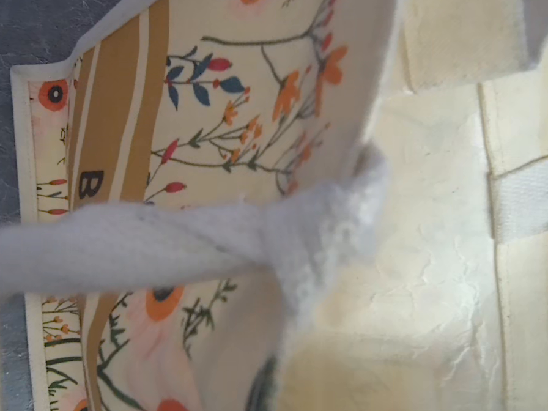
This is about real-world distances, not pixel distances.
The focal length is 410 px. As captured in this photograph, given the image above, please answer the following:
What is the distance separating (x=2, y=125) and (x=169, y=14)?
20.6 centimetres

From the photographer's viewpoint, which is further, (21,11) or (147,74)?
(21,11)

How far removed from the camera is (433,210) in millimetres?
238

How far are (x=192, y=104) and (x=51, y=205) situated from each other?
8.27 inches

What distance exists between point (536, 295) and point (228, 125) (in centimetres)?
19.3

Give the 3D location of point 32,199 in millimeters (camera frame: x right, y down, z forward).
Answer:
(-181, -4, 287)

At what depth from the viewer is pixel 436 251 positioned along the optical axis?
9.71 inches

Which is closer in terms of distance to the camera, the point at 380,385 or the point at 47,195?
the point at 380,385

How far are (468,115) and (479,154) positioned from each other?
0.02m

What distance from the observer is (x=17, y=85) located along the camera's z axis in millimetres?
288

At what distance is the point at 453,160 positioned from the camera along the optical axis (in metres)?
0.22

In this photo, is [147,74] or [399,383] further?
[399,383]

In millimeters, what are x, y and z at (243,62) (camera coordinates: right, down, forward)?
(-10, -40, 125)

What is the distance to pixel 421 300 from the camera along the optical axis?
253mm

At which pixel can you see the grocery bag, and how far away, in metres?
(425,257), 0.247 metres

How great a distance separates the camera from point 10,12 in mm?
291

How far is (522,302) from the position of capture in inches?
9.21

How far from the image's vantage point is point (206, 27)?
0.14 m
